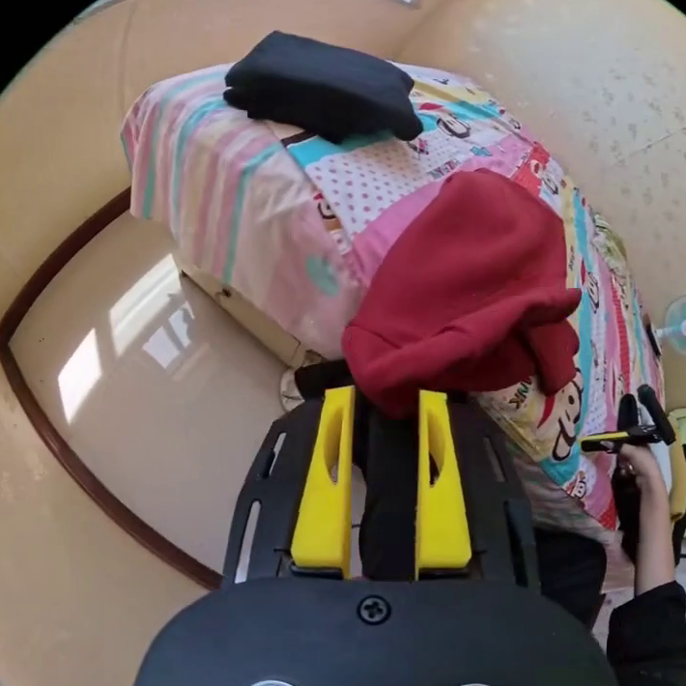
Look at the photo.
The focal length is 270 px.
Who is nearer to the camera, the surface at (157, 271) or the surface at (180, 219)? Reply in plain English.
Answer:
Comparing the surface at (157, 271) and the surface at (180, 219), the smaller distance from the camera belongs to the surface at (180, 219).
Taking depth into account, what's the distance between the surface at (220, 334) and the surface at (617, 321)? (Unit: millimetres) No need to be exact. Reply in plain English.
Answer:
The segment joining the surface at (220, 334) and the surface at (617, 321) has a length of 1419 millimetres.
Of the surface at (269, 261) and the surface at (298, 163), which sits deeper in the scene? Reply in plain English.
Answer:
Of the surface at (269, 261) and the surface at (298, 163), the more distant from the viewpoint is the surface at (269, 261).
What's the range from the camera to the surface at (278, 279)? (Unit: millimetres) No need to be exact. Reply in plain English.
Answer:
The distance between the lens and the surface at (278, 279) is 413 millimetres.
What's the range from the camera to the surface at (617, 321)? (Unit: millimetres) No need to be exact. Reply in plain English.
Answer:
The distance between the camera and the surface at (617, 321) comes out to 689 millimetres.
distance from camera to the surface at (220, 334)? (Unit: millimetres) No need to be exact. Reply in plain English.
Answer:
The estimated depth of the surface at (220, 334) from the camera is 863 millimetres.
